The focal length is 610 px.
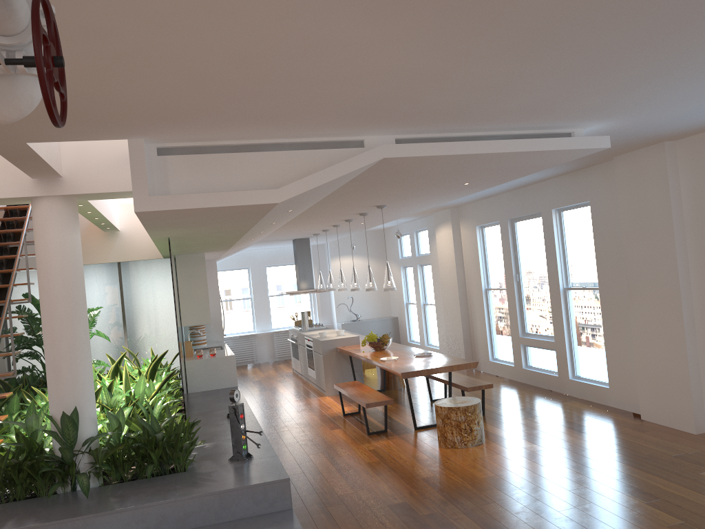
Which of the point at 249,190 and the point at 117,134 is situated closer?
the point at 117,134

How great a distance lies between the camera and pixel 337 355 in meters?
9.15

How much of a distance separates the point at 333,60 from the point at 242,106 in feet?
2.44

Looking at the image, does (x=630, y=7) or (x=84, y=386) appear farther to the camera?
(x=84, y=386)

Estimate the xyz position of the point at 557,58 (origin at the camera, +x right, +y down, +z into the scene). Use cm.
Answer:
(99, -99, 295)

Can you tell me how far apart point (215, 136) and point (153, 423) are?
2405 mm

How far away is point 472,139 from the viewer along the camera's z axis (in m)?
4.47

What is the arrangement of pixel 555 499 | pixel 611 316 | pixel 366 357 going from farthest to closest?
1. pixel 366 357
2. pixel 611 316
3. pixel 555 499

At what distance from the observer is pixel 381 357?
762cm

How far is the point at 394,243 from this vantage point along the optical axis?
13.3 m

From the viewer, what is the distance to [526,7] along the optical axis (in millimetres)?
2307

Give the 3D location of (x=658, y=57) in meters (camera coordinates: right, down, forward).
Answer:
(1.55, -1.05, 3.09)

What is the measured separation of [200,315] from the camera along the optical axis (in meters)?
8.43

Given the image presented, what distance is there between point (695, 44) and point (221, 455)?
4380mm

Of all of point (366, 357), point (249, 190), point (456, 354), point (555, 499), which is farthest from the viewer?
point (456, 354)

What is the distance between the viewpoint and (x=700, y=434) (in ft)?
18.3

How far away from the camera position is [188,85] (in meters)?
2.82

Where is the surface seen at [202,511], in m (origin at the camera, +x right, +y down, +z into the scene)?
(-1.03, 1.69, 4.18)

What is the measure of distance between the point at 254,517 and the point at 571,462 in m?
2.70

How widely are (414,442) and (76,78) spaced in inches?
190

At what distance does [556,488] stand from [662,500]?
0.72m

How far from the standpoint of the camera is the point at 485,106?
3.72 m
